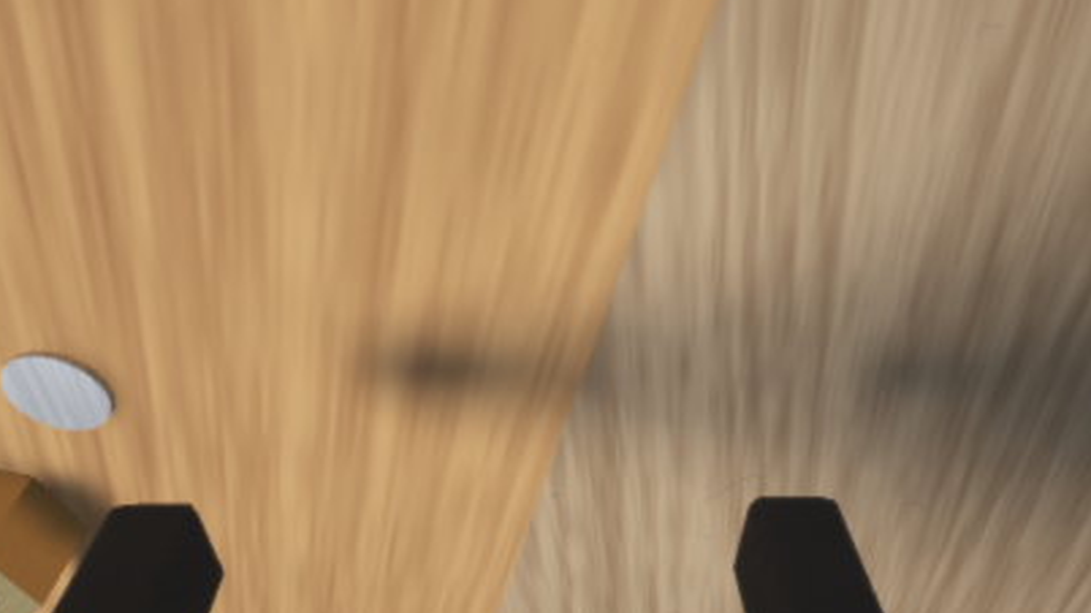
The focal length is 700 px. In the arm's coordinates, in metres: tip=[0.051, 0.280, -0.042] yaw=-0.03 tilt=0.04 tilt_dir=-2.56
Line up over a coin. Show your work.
Coin: at (58, 391)
Going straight down, the gripper lands at: (493, 364)
Gap right in the image ~ -0.093 m
Gap up in the image ~ -0.008 m
Image right, in the arm's axes = (cos(yaw), sin(yaw)) = (cos(-0.03), sin(-0.03)) = (1.000, -0.030)
Image up, in the arm's axes = (-sin(yaw), cos(yaw)) = (0.030, 1.000)
Move = gap right * image right + gap up * image up = -0.093 * (1.000, -0.030) + (-0.008) * (0.030, 1.000) = (-0.093, -0.005) m
Target = tip + move = (0.051, 0.280) + (-0.093, -0.005) = (-0.042, 0.275) m
Distance to move = sqrt((-0.093)**2 + (-0.005)**2) = 0.093 m
Already lined up (within 0.02 m)? 0.093 >= 0.02, so no
